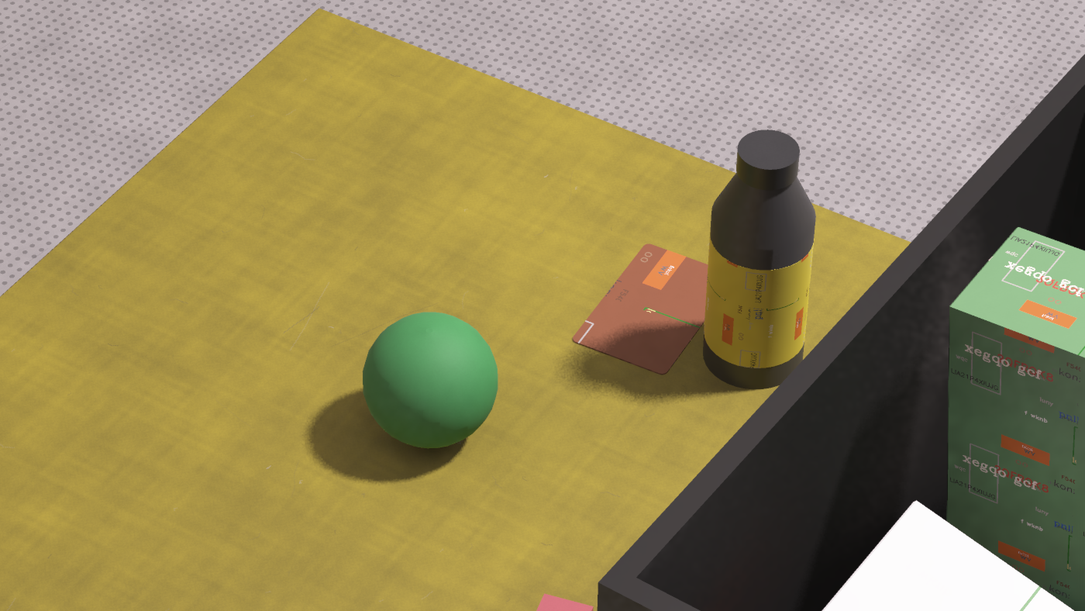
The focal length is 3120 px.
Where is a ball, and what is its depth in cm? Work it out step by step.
Location: (430, 380)
Opposite edges: (430, 312), (430, 447)
Size in pixels = 447 − 312 = 135 px
True size ≈ 6.6 cm
Depth = focal length × true size / size in pixels = 3120 × 6.6 / 135 = 152.5 cm
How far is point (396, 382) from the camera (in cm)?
149.9
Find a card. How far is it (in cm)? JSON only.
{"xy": [649, 310], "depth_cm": 161.5}
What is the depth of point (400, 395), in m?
1.499
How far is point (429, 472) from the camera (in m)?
1.529
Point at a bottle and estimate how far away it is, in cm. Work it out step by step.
Location: (759, 266)
Opposite edges: (708, 255), (811, 263)
Size in pixels = √((811 − 708)² + (263 − 255)²) = 103 px
True size ≈ 5.1 cm
Depth = focal length × true size / size in pixels = 3120 × 5.1 / 103 = 154.5 cm
